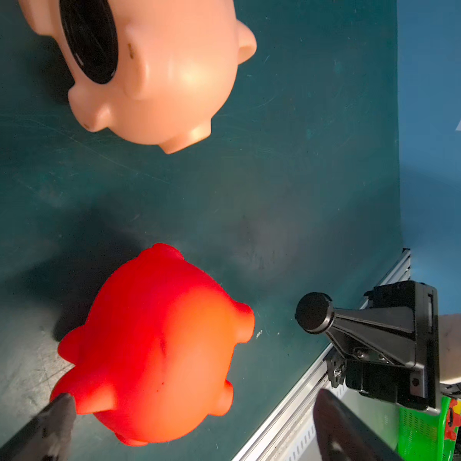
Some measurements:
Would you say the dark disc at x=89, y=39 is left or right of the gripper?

left

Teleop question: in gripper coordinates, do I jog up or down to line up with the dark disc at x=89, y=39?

up

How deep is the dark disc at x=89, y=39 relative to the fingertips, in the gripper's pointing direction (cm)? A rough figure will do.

10 centimetres

